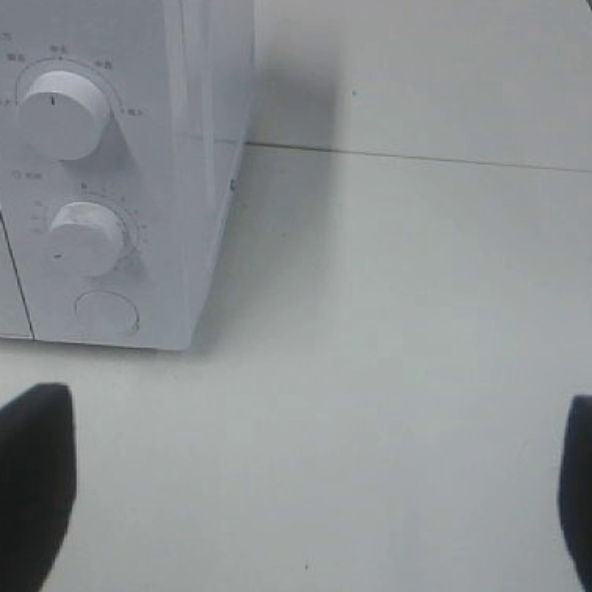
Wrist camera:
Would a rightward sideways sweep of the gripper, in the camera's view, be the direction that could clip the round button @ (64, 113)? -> no
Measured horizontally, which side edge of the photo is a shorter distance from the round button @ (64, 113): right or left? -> left
